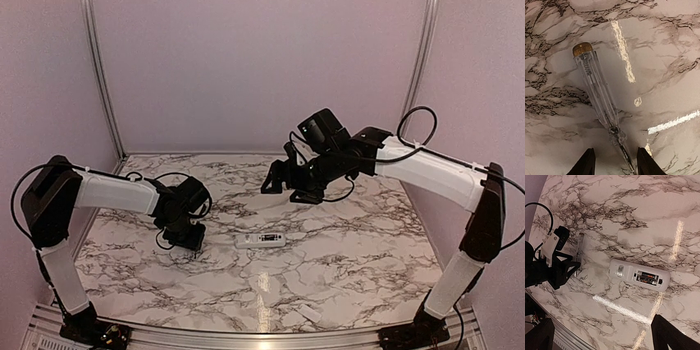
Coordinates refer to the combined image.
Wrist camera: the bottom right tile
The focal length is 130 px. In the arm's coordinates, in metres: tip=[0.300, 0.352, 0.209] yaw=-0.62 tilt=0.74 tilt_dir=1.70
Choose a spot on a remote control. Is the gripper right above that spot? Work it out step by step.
Remote control: pixel (639, 275)
Where the gripper would land: (648, 289)
Error right in the picture ≈ -0.020 m
Error up in the picture ≈ 0.030 m
Picture right, in the arm's axes = (cos(yaw), sin(yaw)) = (cos(-0.62), sin(-0.62)) = (0.814, -0.581)
Picture up, in the arm's axes = (-sin(yaw), cos(yaw)) = (0.581, 0.814)
Move = error right × picture right + error up × picture up = -0.020 × (0.814, -0.581) + 0.030 × (0.581, 0.814) = (0.001, 0.036) m
New position = tip + move = (0.300, 0.352) + (0.001, 0.036) = (0.301, 0.388) m
Length of the move = √(0.001² + 0.036²) = 0.036 m
Lined up (within 0.02 m)? 0.036 ≥ 0.02, so no
